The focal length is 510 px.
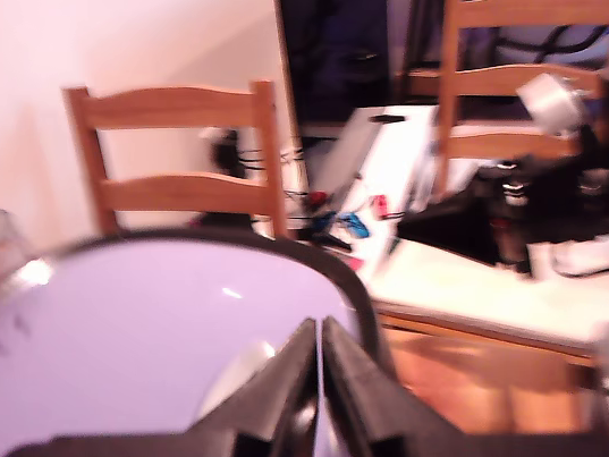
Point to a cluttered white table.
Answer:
(475,285)

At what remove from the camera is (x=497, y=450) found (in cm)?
5.5

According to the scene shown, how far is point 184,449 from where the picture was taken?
5.7cm

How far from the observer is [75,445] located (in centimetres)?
5.8

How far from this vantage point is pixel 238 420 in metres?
0.08

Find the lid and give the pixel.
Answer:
(125, 340)

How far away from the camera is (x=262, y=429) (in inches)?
3.17

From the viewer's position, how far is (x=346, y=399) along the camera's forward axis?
0.09m
